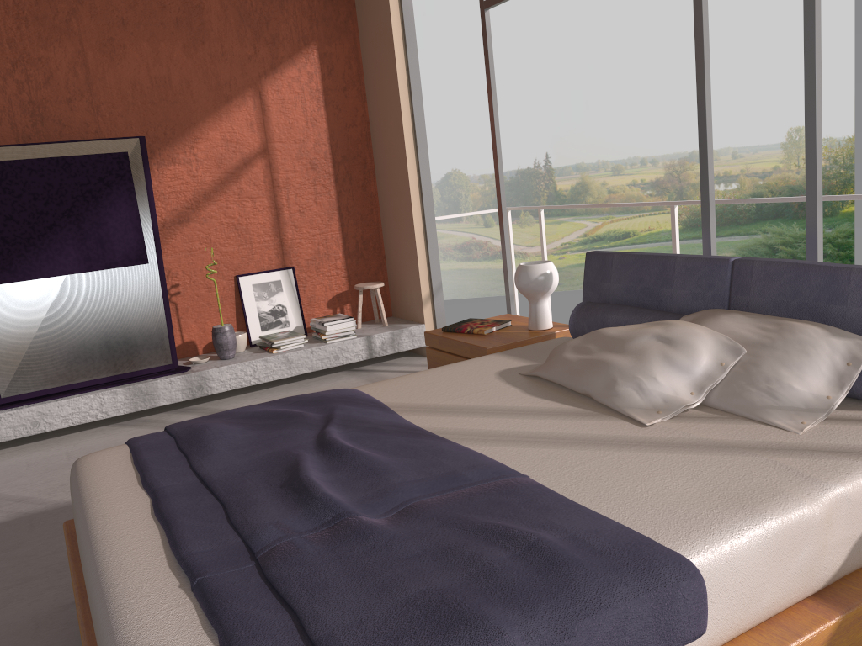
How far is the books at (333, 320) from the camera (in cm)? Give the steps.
Opposite edges: (310, 320), (355, 321)
Physical size ≈ 33.9 cm
Size in the image = √((355 − 310)² + (321 − 320)²) = 45 px
Focal length ≈ 750 px
Depth = focal length × physical size / size in the image = 750 × 33.9 / 45 = 565.0 cm
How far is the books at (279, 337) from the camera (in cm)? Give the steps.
Opposite edges: (263, 341), (303, 333)
Physical size ≈ 30.0 cm
Size in the image = √((303 − 263)² + (341 − 333)²) = 41 px
Depth = focal length × physical size / size in the image = 750 × 30.0 / 41 = 548.8 cm
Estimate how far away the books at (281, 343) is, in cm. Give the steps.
Opposite edges: (257, 344), (305, 341)
Physical size ≈ 35.9 cm
Size in the image = √((305 − 257)² + (344 − 341)²) = 48 px
Depth = focal length × physical size / size in the image = 750 × 35.9 / 48 = 560.9 cm
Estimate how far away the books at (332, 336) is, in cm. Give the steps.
Opposite edges: (313, 336), (355, 333)
Physical size ≈ 32.8 cm
Size in the image = √((355 − 313)² + (336 − 333)²) = 42 px
Depth = focal length × physical size / size in the image = 750 × 32.8 / 42 = 585.7 cm
